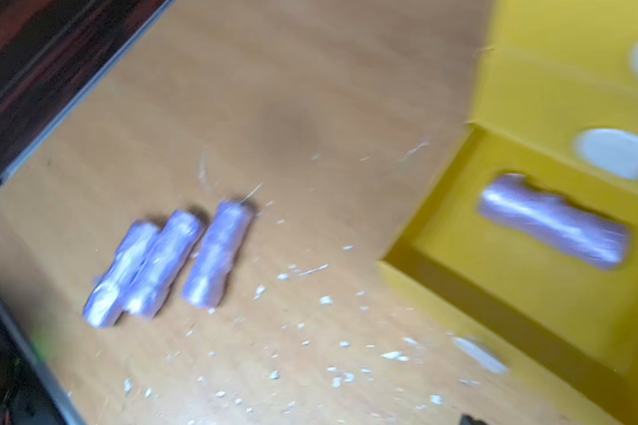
Which of the image's two halves, left or right, should you print if you want the lilac roll at (579, 233) in the print? -> right
Say someone nudges the lilac roll at (579, 233) straight away from the middle of the picture. Would it slide right or left? -> right
